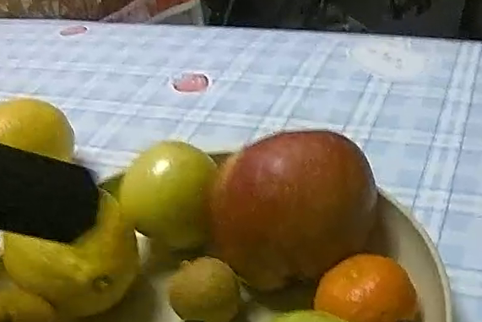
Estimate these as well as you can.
Prompt: Exceeds 3.6 cm in width: the red apple?
Response: yes

Prompt: What's the distance from my viewpoint to the lemon at (86, 275)? Round it.
Response: 22 cm

